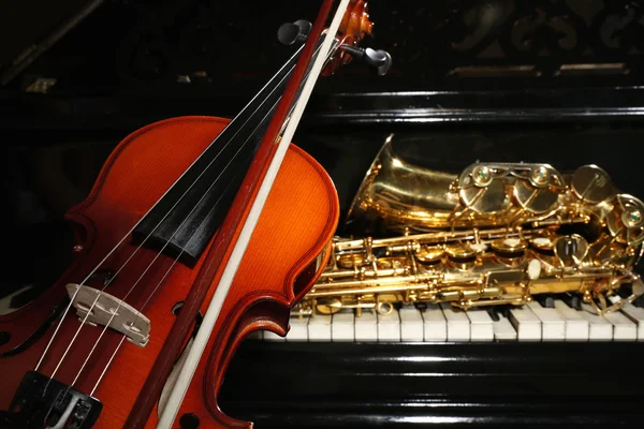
Nearer to camera: the violin string near 146,302, or the tuning peg near 371,57? -> violin string
Q: distance between the tuning peg near 371,57 and the violin string near 146,302 in centimetres? Just the number. -> 23.4
